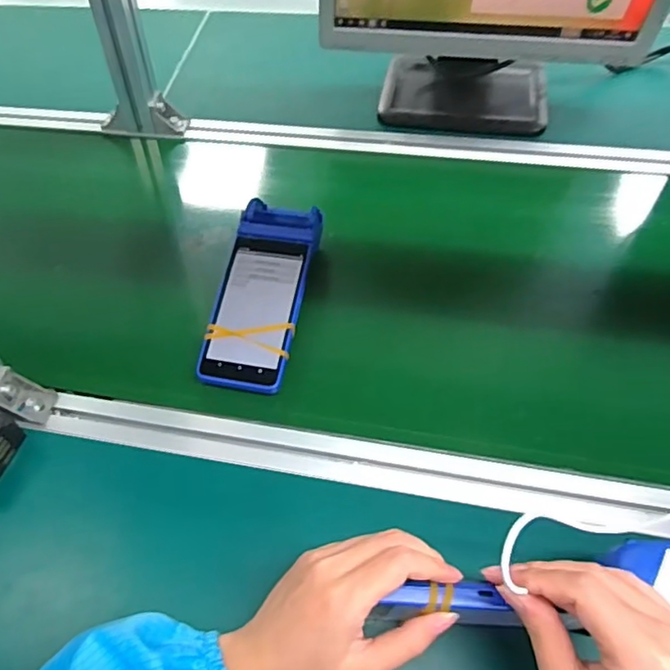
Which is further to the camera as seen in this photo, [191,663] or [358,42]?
[358,42]

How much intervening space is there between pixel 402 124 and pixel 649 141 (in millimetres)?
300

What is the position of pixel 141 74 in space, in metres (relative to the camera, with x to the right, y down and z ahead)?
(-0.240, -0.314, 0.712)

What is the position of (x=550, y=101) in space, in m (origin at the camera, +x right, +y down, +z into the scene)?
(0.273, -0.297, 0.821)

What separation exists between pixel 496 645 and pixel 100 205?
57.8cm

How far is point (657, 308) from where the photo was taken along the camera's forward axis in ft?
2.183

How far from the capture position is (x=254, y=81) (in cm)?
85.3

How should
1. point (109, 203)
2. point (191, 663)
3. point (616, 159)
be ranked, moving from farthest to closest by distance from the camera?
point (616, 159)
point (109, 203)
point (191, 663)

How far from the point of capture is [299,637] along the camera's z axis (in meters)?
0.328

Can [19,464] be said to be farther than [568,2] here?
No

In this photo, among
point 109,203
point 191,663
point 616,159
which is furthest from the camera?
point 616,159

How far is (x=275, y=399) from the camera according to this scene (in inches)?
20.83

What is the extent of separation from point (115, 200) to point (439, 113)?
1.403ft

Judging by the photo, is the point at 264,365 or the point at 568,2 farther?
the point at 568,2

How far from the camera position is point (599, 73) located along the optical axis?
2.833 ft

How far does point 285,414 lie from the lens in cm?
52.4

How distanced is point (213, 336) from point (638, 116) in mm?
631

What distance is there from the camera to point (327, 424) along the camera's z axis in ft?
1.722

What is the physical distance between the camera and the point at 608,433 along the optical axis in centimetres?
52.4

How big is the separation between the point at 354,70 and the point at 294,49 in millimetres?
115

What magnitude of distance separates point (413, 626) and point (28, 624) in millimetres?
307

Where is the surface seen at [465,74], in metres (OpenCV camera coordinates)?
(0.165, -0.337, 0.824)

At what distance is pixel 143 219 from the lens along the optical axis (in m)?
0.642
